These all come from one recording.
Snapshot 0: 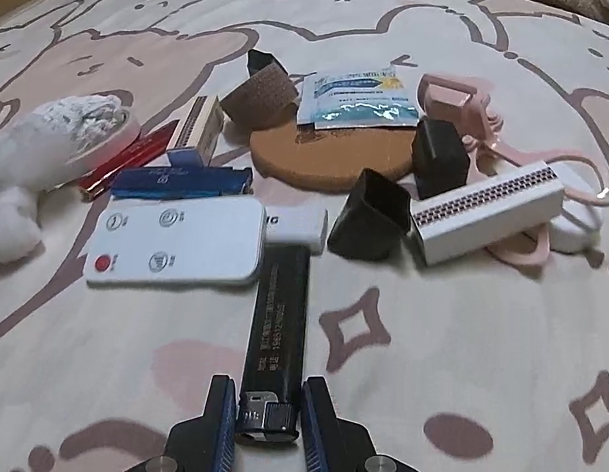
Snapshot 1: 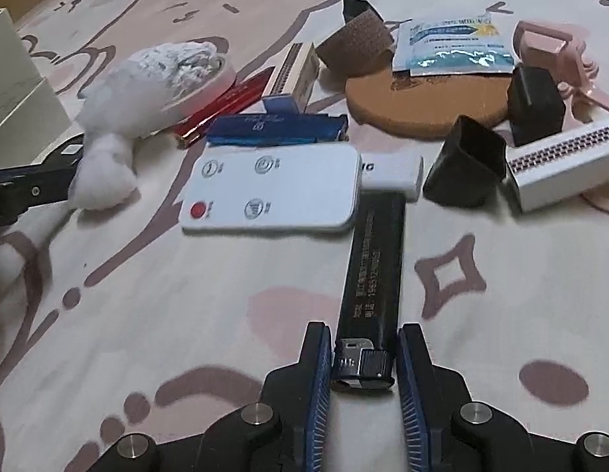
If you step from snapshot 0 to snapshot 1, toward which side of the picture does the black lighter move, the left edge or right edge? right edge
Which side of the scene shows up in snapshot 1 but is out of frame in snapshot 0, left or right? left
